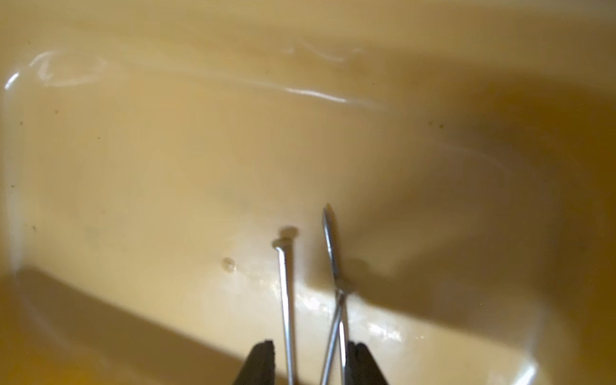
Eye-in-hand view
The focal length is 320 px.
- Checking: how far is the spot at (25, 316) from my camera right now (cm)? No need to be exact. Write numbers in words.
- sixteen centimetres
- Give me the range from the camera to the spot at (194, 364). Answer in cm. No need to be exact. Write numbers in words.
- fourteen centimetres
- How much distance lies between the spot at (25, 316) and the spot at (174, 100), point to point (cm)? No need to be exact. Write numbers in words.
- thirteen centimetres
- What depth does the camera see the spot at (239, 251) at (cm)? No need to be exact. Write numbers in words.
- twelve centimetres
